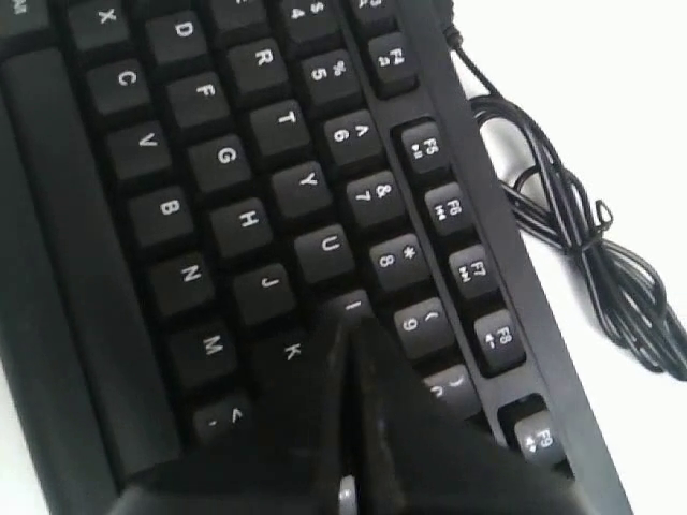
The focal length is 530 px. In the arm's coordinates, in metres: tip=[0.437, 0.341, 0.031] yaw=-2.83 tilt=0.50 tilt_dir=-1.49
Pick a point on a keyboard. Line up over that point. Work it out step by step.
Keyboard: at (228, 171)
Going straight down, the gripper lands at: (336, 372)
Error right in the picture ≈ -0.031 m
Error up in the picture ≈ 0.054 m
Picture right, in the arm's axes = (cos(yaw), sin(yaw)) = (cos(-2.83), sin(-2.83)) = (-0.952, -0.307)
Picture up, in the arm's axes = (-sin(yaw), cos(yaw)) = (0.307, -0.952)
Move = error right × picture right + error up × picture up = -0.031 × (-0.952, -0.307) + 0.054 × (0.307, -0.952) = (0.046, -0.042) m
Goal = tip + move = (0.437, 0.341) + (0.046, -0.042) = (0.483, 0.299) m
Distance to move = √(0.046² + (-0.042)²) = 0.062 m
Lined up to begin with (within 0.02 m)? 0.062 ≥ 0.02, so no
